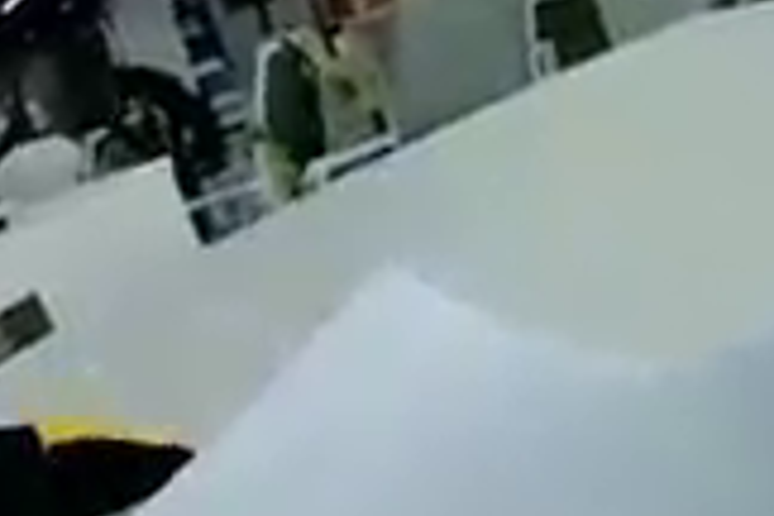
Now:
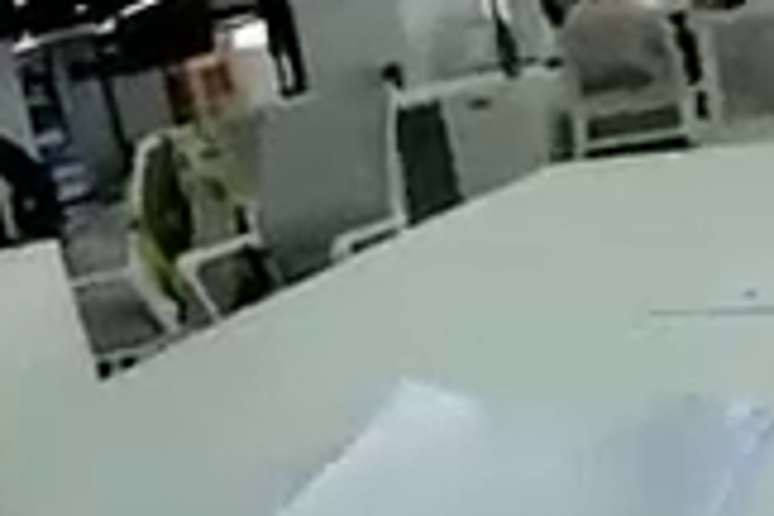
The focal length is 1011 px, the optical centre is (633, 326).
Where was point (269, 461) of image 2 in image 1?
[206, 419]
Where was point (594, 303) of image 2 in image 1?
[731, 153]
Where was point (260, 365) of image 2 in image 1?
[272, 272]
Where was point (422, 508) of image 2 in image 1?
out of view
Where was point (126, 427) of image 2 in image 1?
[87, 369]
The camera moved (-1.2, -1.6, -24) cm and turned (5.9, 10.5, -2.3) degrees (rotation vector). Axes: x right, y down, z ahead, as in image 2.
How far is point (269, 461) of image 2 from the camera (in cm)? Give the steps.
In image 1: (206, 419)
Lens distortion: too large to triangulate
Depth ≈ 54.9 cm
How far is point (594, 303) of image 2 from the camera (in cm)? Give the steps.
In image 1: (731, 153)
Lens distortion: small
With the camera's turn undone = (731, 153) rotated by (-5.9, -10.5, 2.3) degrees = (550, 259)
Parallax in x = 550 − 594 = -44 px
Pixels from centre = 550 − 633 = -83 px
Depth = (focal length × move right − pixels from centre × move ahead) ÷ parallax = (1011 × (-1.2) − (-83) × (-24)) ÷ (-44) = (-1213.2 − 1992) ÷ (-44) = -3205.2 ÷ (-44) = 72.8 cm
